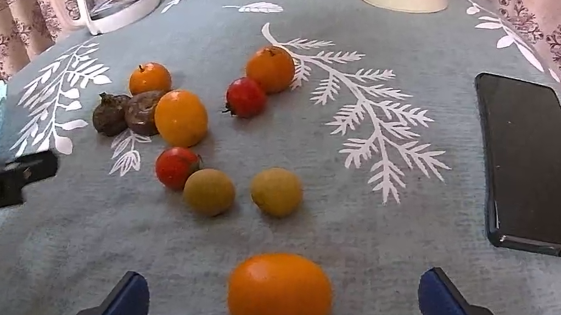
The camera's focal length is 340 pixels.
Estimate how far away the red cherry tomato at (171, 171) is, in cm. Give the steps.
Real size ≈ 2.7 cm
Edge pixels: (162, 183), (189, 149)
Size in pixels = √((189 − 162)² + (183 − 149)²) = 43 px
Depth = focal length × real size / size in pixels = 340 × 2.7 / 43 = 21.3 cm
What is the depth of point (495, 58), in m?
0.262
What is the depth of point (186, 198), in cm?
18.2
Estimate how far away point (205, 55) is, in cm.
33.5
